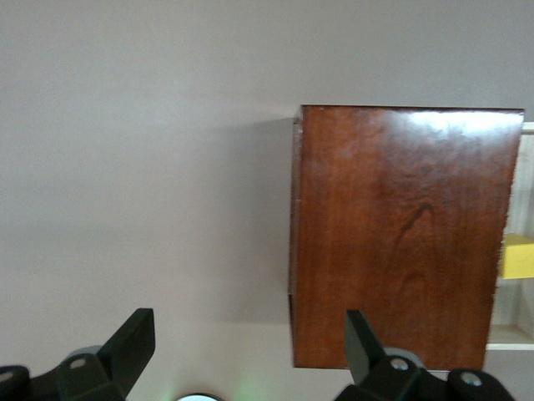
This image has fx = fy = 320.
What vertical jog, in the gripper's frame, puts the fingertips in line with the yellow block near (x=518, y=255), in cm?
down: 3.1
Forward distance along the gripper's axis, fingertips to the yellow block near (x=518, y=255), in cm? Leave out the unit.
27.2
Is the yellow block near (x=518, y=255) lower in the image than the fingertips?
no
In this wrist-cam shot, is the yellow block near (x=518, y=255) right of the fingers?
yes
